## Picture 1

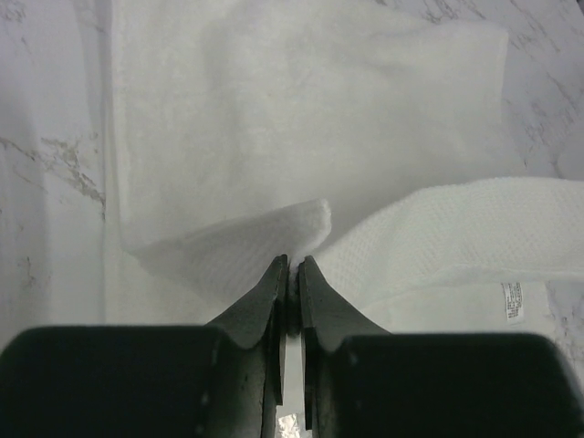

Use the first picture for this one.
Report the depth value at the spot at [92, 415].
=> About 30 mm.
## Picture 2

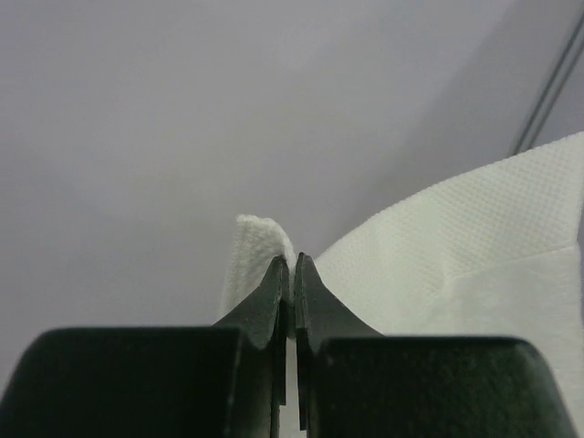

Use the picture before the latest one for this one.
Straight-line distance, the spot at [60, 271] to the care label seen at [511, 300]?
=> About 373 mm.
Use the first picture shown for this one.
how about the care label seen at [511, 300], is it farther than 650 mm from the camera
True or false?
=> False.
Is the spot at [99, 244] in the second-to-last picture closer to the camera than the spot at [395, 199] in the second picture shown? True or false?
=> True.
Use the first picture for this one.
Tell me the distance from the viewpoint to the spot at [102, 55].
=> About 265 mm.
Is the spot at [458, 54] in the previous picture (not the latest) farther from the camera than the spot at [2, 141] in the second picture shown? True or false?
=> True.
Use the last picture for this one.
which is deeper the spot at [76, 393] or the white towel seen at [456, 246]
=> The white towel seen at [456, 246].
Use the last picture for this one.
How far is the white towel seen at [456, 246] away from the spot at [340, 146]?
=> About 291 mm.
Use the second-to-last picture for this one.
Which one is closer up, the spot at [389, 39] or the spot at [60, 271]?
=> The spot at [60, 271].
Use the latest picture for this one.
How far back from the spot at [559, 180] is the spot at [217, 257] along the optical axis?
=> About 268 mm.
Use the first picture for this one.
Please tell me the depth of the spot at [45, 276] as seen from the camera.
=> About 212 mm.
